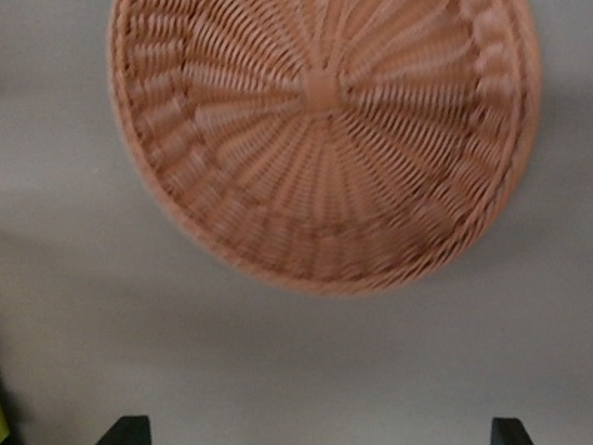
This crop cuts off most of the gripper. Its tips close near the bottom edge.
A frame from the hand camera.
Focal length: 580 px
Looking down the gripper's axis, the fingertips are behind the empty basket at column 326, row 76 by 11.0in.
